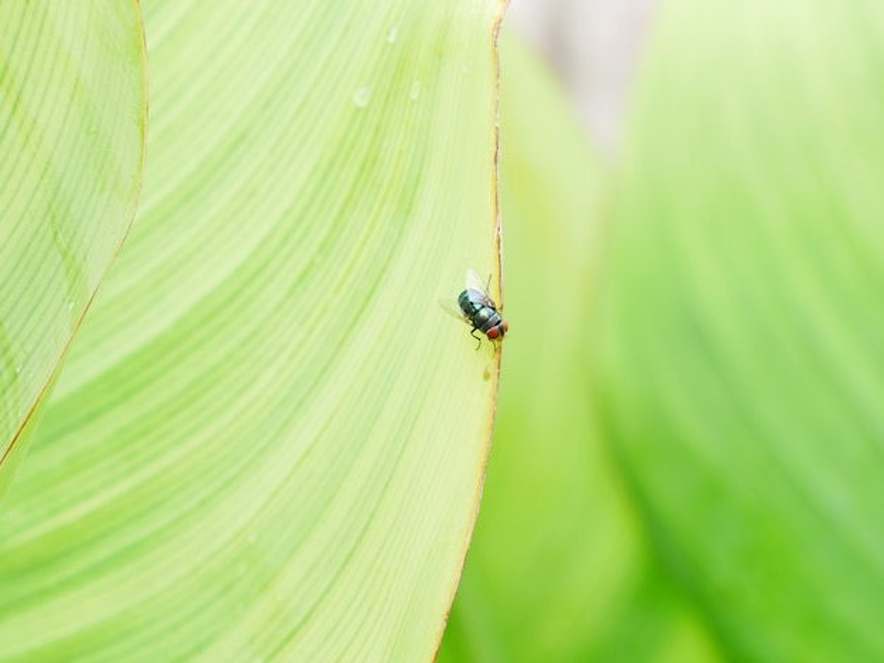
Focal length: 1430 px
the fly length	1 centimetre
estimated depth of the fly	21 centimetres
